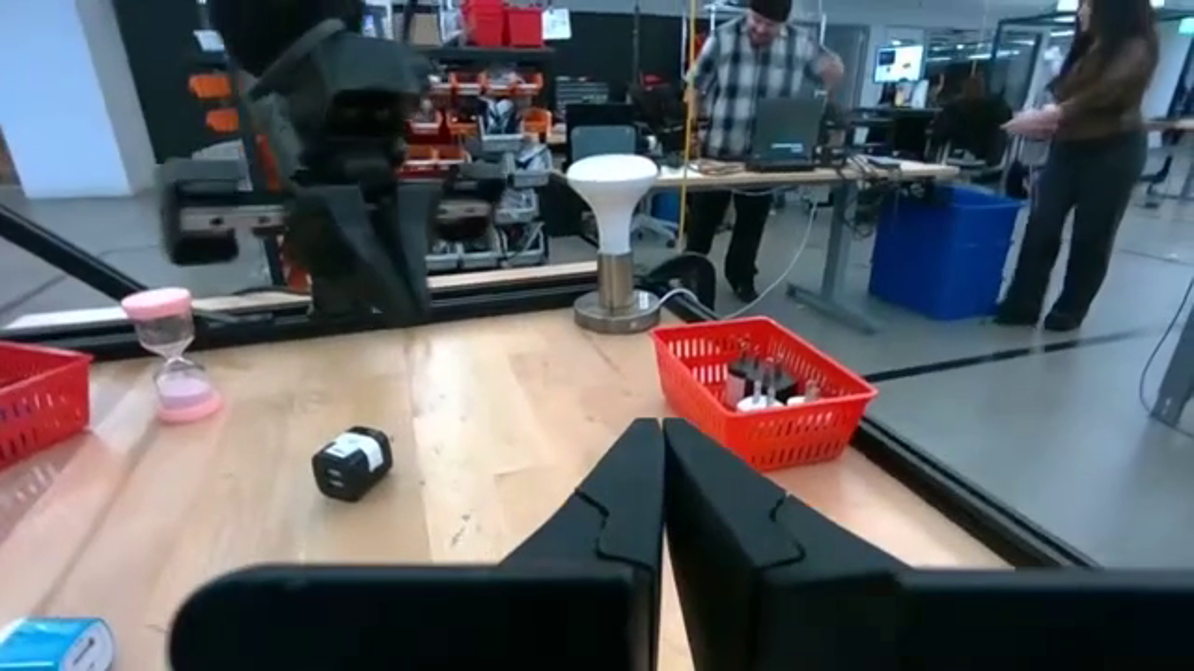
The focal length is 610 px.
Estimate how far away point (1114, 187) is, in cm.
232.9
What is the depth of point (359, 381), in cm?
54.2
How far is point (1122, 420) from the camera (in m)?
2.076
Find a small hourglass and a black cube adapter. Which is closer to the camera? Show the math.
Small hourglass: pixel (155, 308), depth ≈ 44.3 cm
Black cube adapter: pixel (355, 459), depth ≈ 37.6 cm
Compare the depths: 37.6 < 44.3
Closer to the camera: black cube adapter
